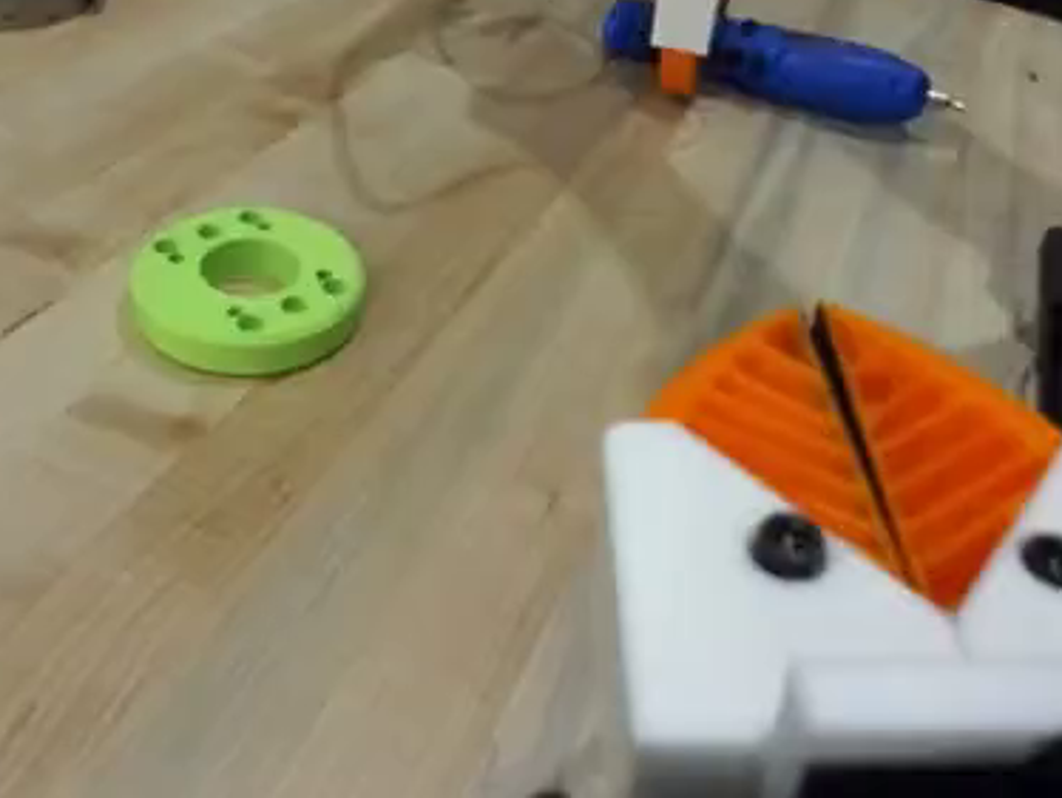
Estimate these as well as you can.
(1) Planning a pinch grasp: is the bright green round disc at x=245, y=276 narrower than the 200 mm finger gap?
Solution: yes
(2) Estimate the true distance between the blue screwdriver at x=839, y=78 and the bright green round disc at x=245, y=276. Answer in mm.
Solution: approx. 380 mm
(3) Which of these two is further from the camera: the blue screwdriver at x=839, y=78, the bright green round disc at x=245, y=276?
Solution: the blue screwdriver
